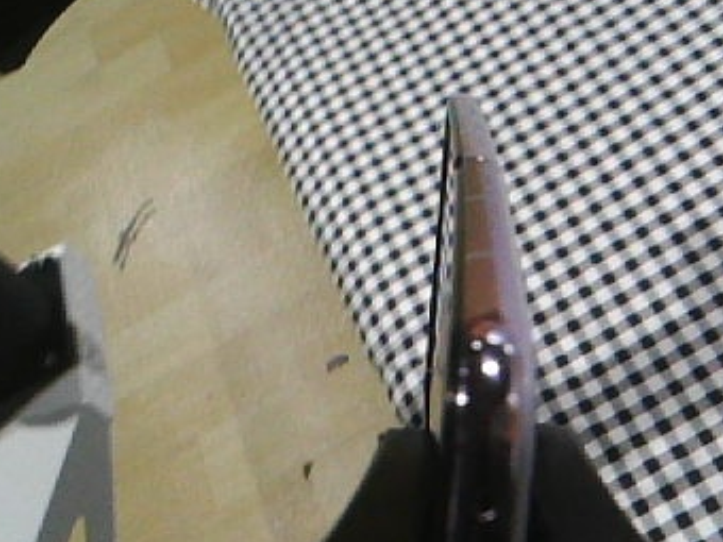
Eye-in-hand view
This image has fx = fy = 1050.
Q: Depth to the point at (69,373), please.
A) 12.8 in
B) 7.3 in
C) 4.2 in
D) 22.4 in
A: D
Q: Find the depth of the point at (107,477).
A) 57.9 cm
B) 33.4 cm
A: A
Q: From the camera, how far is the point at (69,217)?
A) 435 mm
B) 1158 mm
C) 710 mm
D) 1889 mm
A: D
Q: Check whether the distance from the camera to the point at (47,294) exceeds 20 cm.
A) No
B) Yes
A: B
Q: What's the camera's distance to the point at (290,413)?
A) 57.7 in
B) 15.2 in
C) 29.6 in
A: A
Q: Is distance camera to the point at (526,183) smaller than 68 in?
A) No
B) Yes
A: B
